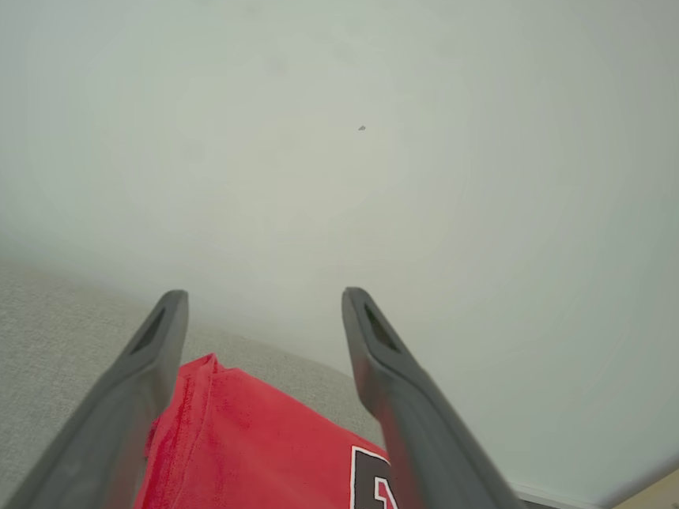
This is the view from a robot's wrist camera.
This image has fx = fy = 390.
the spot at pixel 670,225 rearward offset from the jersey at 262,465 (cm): 34.1
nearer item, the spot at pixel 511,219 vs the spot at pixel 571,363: spot at pixel 511,219
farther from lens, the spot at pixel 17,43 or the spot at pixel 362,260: spot at pixel 362,260
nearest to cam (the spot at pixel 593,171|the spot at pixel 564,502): spot at pixel 593,171
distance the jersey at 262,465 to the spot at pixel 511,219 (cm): 42.7
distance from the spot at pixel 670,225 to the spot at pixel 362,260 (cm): 39.4
